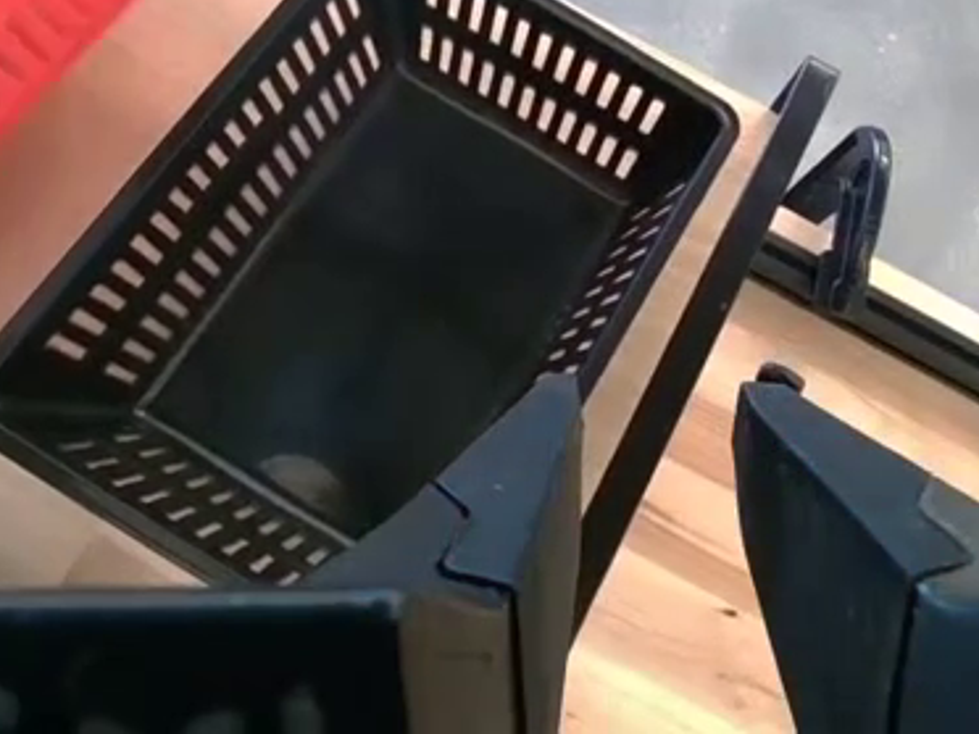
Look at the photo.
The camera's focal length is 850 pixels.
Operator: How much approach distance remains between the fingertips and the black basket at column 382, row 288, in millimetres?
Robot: 131 mm
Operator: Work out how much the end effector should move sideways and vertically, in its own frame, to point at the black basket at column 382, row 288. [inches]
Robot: 2.7 in to the left, then 1.4 in down
